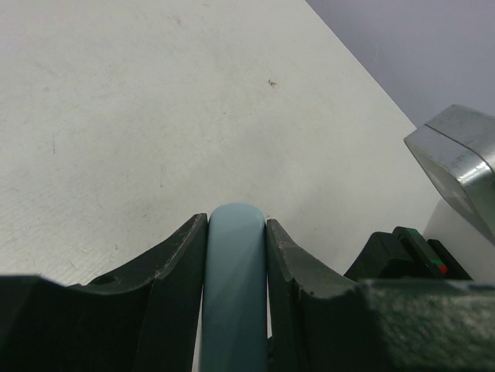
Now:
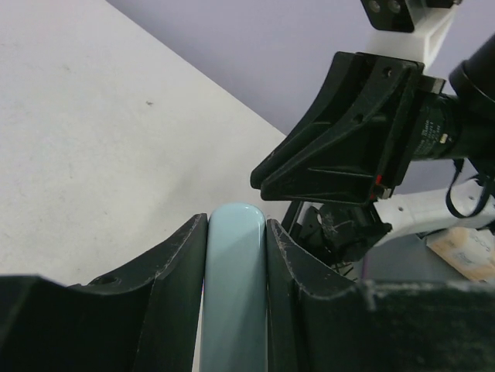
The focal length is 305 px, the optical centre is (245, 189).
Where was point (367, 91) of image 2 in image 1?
moved
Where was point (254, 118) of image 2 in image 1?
[399, 120]
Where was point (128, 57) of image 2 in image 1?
[253, 11]
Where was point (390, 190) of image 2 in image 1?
moved
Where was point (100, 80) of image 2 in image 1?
[216, 42]
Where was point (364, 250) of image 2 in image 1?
moved
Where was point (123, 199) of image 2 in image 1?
hidden
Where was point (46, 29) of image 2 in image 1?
out of view
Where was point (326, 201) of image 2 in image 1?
moved
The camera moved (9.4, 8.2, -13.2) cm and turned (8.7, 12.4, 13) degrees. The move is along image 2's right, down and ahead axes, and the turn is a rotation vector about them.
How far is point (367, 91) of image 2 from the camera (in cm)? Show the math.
Match in image 1: it moved, so can't triangulate
Depth ≈ 19.3 cm
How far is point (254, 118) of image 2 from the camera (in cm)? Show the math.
Match in image 1: (399, 120)
Lens distortion: small
Without the rotation = (399, 120) rotated by (-8.7, -12.4, -13) degrees = (309, 148)
Disparity in x = 309 - 254 = 55 px
Pixels from centre = 309 - 245 = 64 px
Depth = (focal length · move right - pixels from centre · move ahead) / disparity = (305 · 9.4 - 64 · (-13.2)) / 55 = (2867 - (-844.8)) / 55 = 3711.8 / 55 = 67.5 cm
